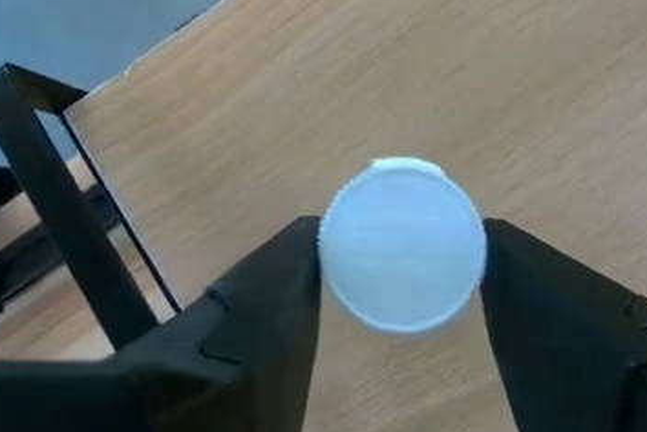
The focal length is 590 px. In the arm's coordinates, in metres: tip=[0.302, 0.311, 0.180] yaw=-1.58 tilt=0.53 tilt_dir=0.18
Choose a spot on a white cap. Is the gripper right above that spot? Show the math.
White cap: at (403, 237)
Going straight down, the gripper lands at: (411, 247)
Error right in the image ≈ 0.000 m
Error up in the image ≈ 0.001 m
Image right, in the arm's axes = (cos(yaw), sin(yaw)) = (cos(-1.58), sin(-1.58)) = (-0.009, -1.000)
Image up, in the arm's axes = (-sin(yaw), cos(yaw)) = (1.000, -0.009)
Move = error right × image right + error up × image up = 0.000 × (-0.009, -1.000) + 0.001 × (1.000, -0.009) = (0.001, 0.000) m
Goal = tip + move = (0.302, 0.311) + (0.001, 0.000) = (0.303, 0.311) m
Length of the move = √(0.001² + 0.000²) = 0.001 m
Lined up (within 0.02 m)? 0.001 < 0.02, so yes
